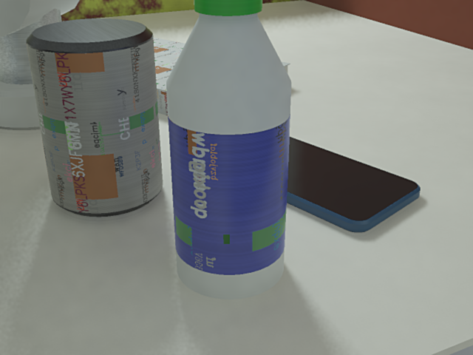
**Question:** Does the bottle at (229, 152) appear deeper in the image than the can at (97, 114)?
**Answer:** nope

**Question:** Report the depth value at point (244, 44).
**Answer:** I'd say 24.5 centimetres.

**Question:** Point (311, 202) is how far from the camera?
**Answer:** Its depth is about 36.2 centimetres.

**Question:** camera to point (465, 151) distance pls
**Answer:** I'd say 45.3 centimetres.

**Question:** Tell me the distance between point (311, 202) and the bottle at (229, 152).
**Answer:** Roughly 12.3 centimetres.

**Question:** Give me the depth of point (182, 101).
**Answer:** 25.1 centimetres from the camera.

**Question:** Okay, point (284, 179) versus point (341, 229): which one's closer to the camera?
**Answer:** It's point (284, 179).

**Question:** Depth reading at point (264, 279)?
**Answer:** It's 29.1 centimetres away.

